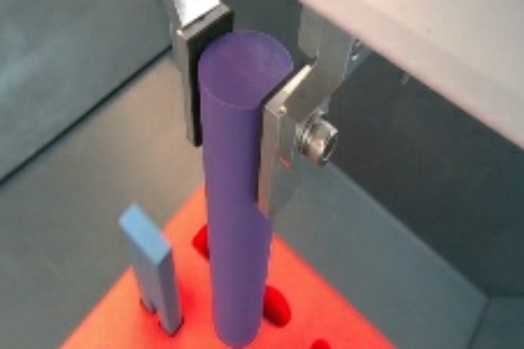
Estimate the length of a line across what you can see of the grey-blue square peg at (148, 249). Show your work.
Actual span ≈ 10.0 cm
Edges: (134, 203), (173, 330)
Span in the image = √((173 - 134)² + (330 - 203)²) = 133 px
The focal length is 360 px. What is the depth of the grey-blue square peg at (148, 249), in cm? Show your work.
Distance = focal length × actual span / span in the image = 360 × 10.0 / 133 = 27.1 cm
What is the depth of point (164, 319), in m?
0.309
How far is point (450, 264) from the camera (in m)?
0.423
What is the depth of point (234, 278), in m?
0.189
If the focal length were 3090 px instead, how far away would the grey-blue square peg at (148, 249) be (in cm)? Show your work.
Distance = focal length × actual span / span in the image = 3090 × 10.0 / 133 = 232.3 cm
